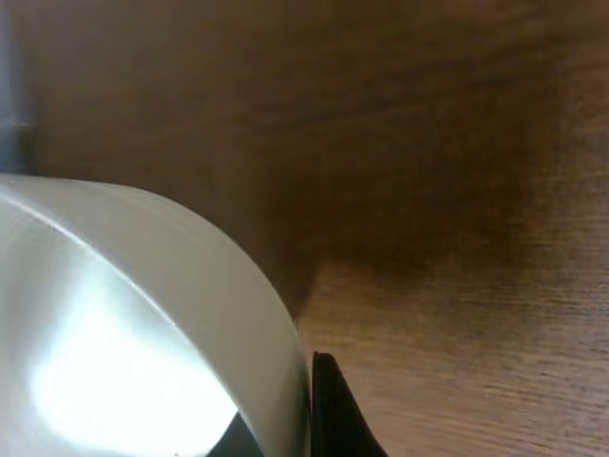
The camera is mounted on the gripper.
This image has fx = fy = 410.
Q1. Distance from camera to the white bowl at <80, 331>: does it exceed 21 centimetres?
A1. No.

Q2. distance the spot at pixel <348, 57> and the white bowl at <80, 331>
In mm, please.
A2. 112 millimetres.

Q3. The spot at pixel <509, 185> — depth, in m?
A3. 0.097 metres.

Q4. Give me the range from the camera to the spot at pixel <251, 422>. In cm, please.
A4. 6.1 centimetres.

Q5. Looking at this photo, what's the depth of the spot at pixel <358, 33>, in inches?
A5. 4.3 inches.

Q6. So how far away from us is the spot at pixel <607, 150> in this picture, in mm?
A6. 86 millimetres.

